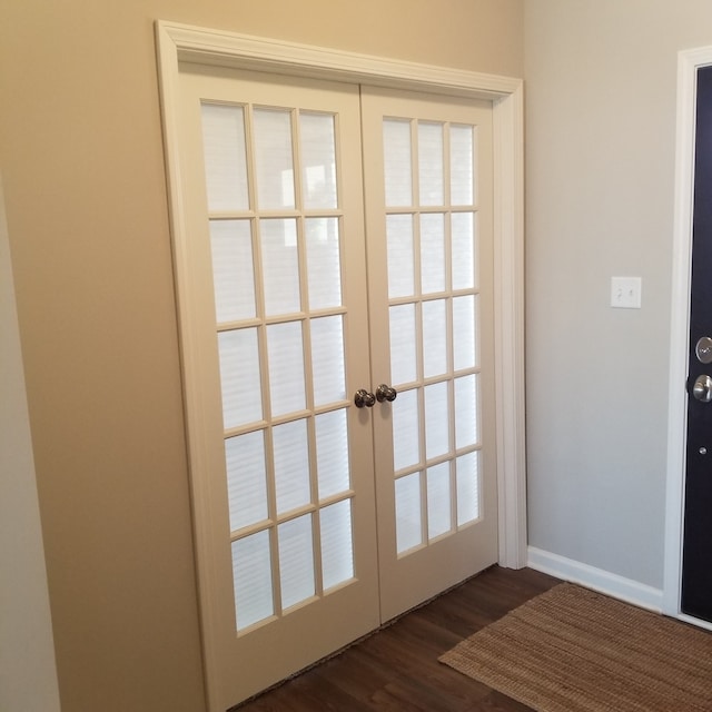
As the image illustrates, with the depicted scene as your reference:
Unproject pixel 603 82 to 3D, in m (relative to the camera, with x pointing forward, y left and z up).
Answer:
(2.79, -0.91, 1.00)

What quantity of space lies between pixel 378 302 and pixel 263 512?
817mm

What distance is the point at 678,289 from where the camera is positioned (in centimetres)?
267

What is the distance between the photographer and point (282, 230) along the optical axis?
239cm

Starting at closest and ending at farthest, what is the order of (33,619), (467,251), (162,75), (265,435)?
(33,619)
(162,75)
(265,435)
(467,251)

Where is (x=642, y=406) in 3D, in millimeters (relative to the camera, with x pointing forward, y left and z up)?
(2842, -1068, -189)

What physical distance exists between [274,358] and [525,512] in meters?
1.46

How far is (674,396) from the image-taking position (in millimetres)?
2734

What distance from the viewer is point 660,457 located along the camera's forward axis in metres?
2.82

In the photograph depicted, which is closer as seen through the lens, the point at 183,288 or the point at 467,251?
the point at 183,288

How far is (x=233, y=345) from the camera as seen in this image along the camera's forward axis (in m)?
2.30

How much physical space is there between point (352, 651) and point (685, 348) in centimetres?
159

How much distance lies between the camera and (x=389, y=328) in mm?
2734

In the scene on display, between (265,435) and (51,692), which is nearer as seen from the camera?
(51,692)

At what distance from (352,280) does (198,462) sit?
32.0 inches

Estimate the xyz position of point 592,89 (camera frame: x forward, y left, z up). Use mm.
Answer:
(2822, -876, 987)

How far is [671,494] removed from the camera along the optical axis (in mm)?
2793

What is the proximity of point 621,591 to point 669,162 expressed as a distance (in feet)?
5.36

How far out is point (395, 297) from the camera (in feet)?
9.02

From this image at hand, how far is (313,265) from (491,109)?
109 centimetres

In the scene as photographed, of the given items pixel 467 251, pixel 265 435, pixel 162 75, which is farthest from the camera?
pixel 467 251

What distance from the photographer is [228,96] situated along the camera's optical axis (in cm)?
220

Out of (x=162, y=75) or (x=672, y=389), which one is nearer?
(x=162, y=75)
